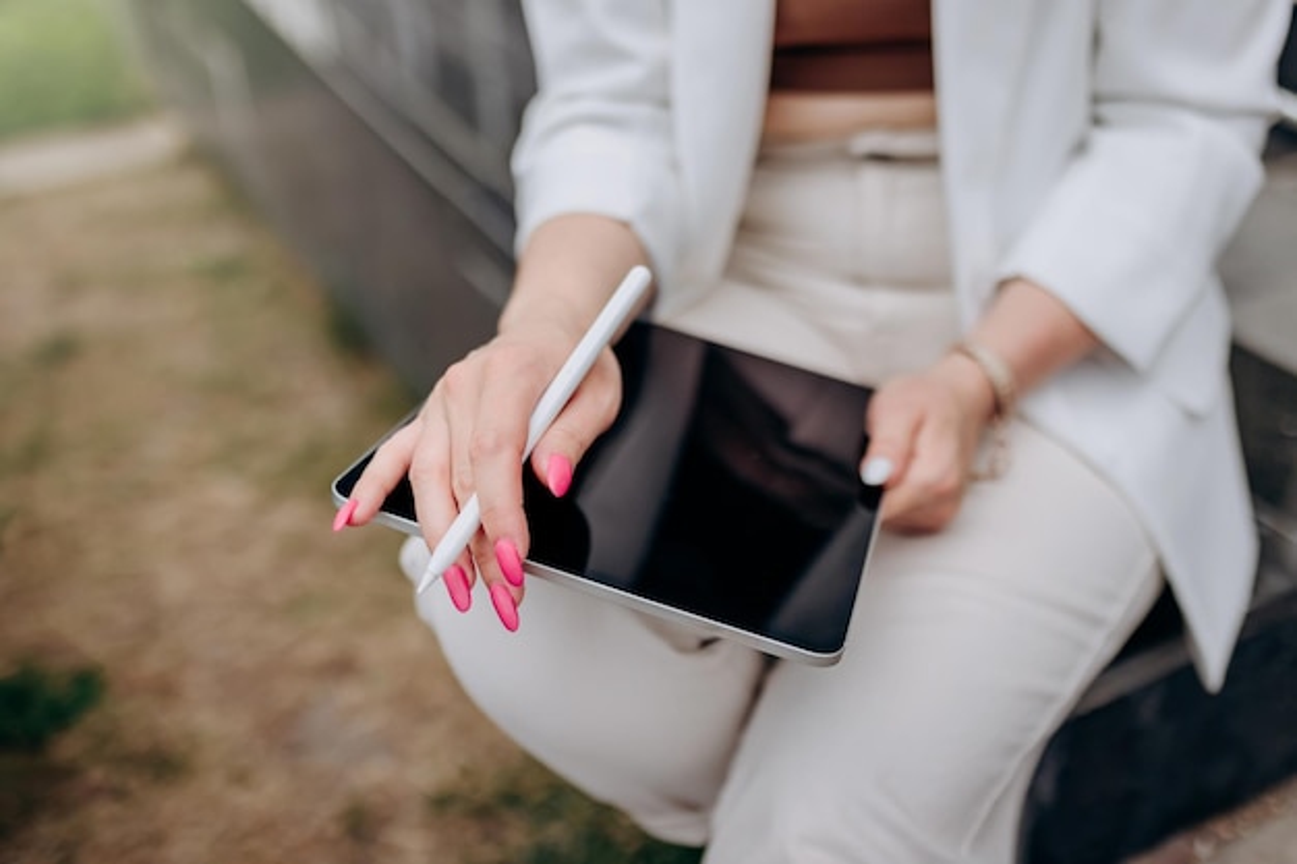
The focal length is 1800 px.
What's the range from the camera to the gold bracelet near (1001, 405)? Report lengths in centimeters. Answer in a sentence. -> The estimated depth of the gold bracelet near (1001, 405) from the camera is 81.9 cm.
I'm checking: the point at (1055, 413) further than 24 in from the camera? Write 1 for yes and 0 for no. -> 1
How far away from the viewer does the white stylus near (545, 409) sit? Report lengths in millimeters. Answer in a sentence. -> Looking through the camera, the white stylus near (545, 409) is about 746 mm away.
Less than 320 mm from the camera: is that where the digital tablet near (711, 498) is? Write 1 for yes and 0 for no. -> 0
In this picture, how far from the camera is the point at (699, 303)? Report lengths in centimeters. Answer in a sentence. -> From where the picture was taken, the point at (699, 303) is about 93.4 cm away.
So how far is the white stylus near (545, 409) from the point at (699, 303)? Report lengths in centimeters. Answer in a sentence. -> distance from the white stylus near (545, 409) to the point at (699, 303) is roughly 20.8 cm
